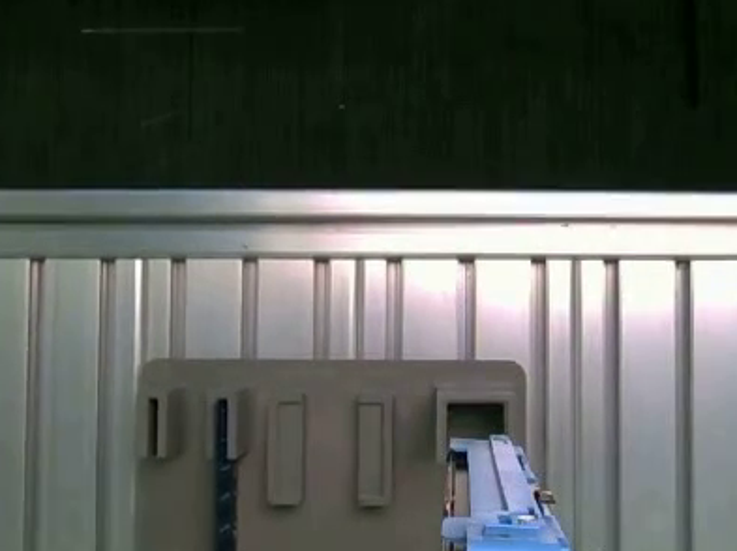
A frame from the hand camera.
- Is the grey fixture plate at 327,518 less than 10 in out from the lens? Answer yes or no. Write "n/a" for anything that's not in the picture.
- No
- What's the depth to the spot at 516,370?
- 15.4 in
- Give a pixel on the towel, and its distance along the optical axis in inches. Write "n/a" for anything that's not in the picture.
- n/a
